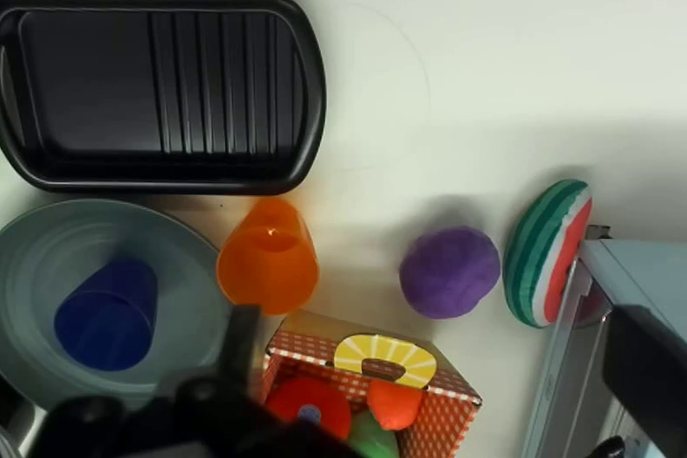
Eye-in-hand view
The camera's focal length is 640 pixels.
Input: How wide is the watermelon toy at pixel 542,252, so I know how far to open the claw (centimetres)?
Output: 5.2 cm
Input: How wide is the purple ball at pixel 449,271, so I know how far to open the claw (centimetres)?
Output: 8.3 cm
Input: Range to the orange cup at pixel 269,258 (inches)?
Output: 21.6 in
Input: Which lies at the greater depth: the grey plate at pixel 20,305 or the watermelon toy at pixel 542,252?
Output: the grey plate
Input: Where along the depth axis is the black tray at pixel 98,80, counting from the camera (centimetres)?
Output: 49.7 cm
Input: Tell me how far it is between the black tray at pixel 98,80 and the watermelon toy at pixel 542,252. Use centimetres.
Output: 37.3 cm
